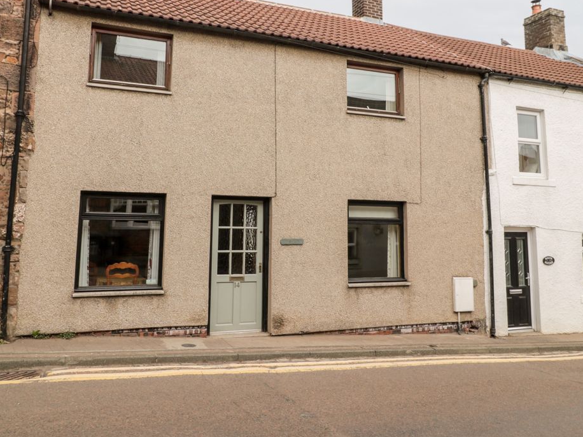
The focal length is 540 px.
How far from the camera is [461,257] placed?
11596mm

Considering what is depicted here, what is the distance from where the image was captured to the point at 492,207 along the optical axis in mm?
11986

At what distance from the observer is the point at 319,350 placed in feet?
28.4

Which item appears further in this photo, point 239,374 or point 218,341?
point 218,341

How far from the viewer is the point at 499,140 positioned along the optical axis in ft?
40.1

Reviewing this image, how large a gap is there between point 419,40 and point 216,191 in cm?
707

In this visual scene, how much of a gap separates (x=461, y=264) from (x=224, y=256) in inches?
198

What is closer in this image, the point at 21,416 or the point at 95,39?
the point at 21,416

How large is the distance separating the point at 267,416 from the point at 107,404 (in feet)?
5.26

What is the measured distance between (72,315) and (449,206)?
7.58 m

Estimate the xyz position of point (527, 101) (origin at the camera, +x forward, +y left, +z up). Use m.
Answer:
(12.71, -5.47, 2.74)

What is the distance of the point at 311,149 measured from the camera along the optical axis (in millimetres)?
10322

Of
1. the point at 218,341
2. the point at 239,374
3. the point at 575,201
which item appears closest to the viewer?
the point at 239,374

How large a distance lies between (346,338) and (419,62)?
5910 millimetres

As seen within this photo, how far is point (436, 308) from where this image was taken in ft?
37.0

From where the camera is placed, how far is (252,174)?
385 inches

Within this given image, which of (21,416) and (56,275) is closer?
(21,416)

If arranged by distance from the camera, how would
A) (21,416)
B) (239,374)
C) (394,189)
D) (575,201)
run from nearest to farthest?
(21,416), (239,374), (394,189), (575,201)

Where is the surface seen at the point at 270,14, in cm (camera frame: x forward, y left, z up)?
(1165, 47, 450)

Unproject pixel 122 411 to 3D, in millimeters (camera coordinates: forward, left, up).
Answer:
(5369, 1639, -1850)

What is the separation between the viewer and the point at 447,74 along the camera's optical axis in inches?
467

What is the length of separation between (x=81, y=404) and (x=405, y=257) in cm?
712

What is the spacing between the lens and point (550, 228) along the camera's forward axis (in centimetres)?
1263
